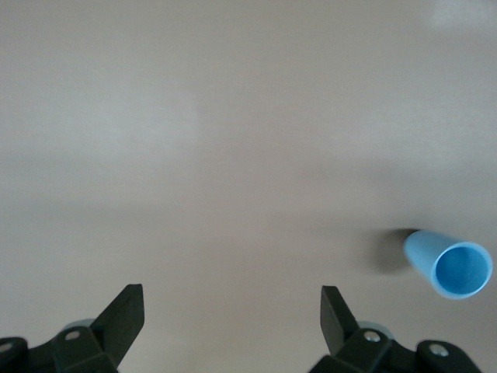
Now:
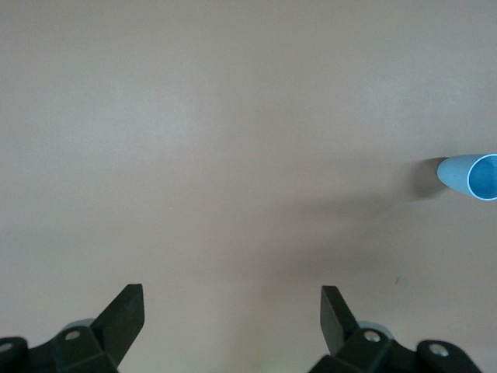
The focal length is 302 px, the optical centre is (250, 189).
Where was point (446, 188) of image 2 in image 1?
[410, 267]
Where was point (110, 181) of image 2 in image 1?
[18, 201]
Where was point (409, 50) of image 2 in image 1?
[387, 98]
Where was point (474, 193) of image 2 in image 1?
[439, 282]
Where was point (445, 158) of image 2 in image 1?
[414, 231]
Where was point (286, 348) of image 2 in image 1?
out of view
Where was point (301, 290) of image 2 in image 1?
[227, 358]
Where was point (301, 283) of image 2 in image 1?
[228, 350]
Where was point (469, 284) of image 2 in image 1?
out of view
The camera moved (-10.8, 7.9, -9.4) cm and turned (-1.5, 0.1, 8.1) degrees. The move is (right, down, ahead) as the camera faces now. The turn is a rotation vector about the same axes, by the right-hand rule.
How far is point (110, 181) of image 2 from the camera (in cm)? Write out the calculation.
Match in image 1: (18, 201)
Lens distortion: small
Without the rotation = (18, 201) rotated by (1.5, -0.1, -8.1) degrees = (21, 226)
Shift in x = 21 − 110 = -89 px
Pixels from centre = 21 − 250 = -229 px
Depth = (focal length × move right − pixels from centre × move ahead) ÷ shift = (302 × (-10.8) − (-229) × (-9.4)) ÷ (-89) = (-3261.6 − 2152.6) ÷ (-89) = -5414.2 ÷ (-89) = 60.8 cm
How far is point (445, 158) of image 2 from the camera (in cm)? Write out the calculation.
Match in image 1: (414, 231)
Lens distortion: small
Without the rotation = (414, 231) rotated by (1.5, -0.1, -8.1) degrees = (417, 200)
Shift in y = 200 − 158 = 42 px
Pixels from centre = 200 − 189 = 11 px
Depth = (focal length × move down − pixels from centre × move ahead) ÷ shift = (302 × 7.9 − 11 × (-9.4)) ÷ 42 = (2385.8 − (-103.4)) ÷ 42 = 2489.2 ÷ 42 = 59.3 cm
